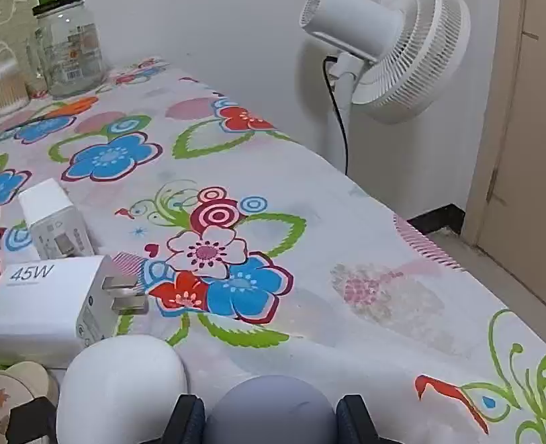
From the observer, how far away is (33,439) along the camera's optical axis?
0.111 meters

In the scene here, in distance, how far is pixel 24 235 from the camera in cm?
22.8

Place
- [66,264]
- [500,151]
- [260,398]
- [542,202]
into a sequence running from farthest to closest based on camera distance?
[500,151]
[542,202]
[66,264]
[260,398]

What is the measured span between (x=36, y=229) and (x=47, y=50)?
404mm

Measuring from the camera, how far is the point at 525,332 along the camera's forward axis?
145mm

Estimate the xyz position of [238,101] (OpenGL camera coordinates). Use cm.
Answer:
(-6.4, 23.3, -77.3)

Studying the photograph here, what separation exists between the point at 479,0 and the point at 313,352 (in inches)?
43.32

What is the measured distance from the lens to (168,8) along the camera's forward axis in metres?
0.620

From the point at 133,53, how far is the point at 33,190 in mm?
523

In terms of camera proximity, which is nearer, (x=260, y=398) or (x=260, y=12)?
(x=260, y=398)

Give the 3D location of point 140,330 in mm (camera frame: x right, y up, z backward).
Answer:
(-55, -44, -161)

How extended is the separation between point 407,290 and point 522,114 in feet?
3.406

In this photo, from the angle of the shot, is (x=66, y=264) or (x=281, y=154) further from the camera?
(x=281, y=154)

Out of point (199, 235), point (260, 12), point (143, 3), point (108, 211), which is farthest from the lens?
point (260, 12)

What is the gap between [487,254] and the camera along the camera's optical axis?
121.6 centimetres

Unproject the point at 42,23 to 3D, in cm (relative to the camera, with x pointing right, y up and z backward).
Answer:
(-28.9, 27.2, -43.3)

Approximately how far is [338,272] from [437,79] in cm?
50.2

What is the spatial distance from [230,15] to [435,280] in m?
0.656

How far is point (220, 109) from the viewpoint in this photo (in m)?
0.360

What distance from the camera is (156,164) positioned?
28.3 cm

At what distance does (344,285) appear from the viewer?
175 millimetres

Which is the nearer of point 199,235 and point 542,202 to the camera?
point 199,235

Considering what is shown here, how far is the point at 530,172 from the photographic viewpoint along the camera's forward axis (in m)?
0.981
